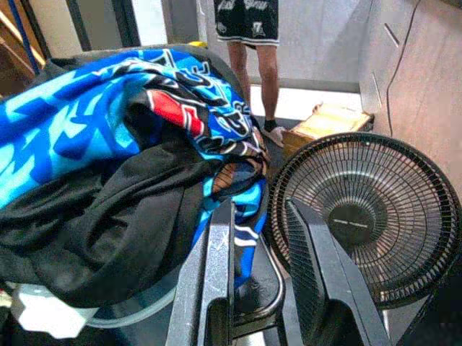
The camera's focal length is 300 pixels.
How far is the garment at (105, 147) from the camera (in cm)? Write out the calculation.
Actual size: about 18.4 cm
Edges: (72, 70), (160, 276)
Size in pixels = sqrt((160 - 72)^2 + (276 - 70)^2) = 224 px
Depth = focal length * actual size / size in pixels = 300 * 18.4 / 224 = 24.6 cm
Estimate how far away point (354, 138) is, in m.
0.584
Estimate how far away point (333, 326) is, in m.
0.073
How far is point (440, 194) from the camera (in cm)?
52.2
